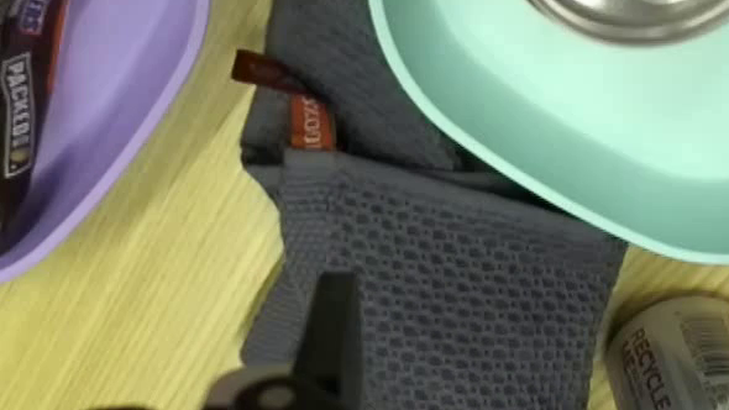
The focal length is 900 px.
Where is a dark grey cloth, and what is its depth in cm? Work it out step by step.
Location: (488, 272)
Edge pixels: (268, 189), (618, 267)
Apparent span = √((618 - 268)² + (267 - 189)²) = 359 px
Actual span ≈ 11.5 cm
Depth = focal length · actual span / apparent span = 900 · 11.5 / 359 = 28.8 cm
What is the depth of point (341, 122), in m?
0.281
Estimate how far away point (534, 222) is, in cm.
27.9
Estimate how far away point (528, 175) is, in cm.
26.9
